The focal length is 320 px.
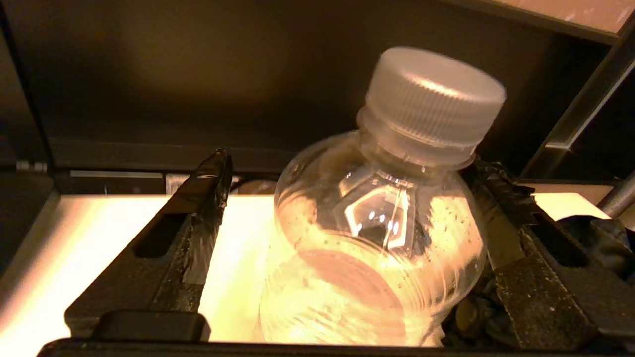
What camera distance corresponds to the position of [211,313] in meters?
0.218

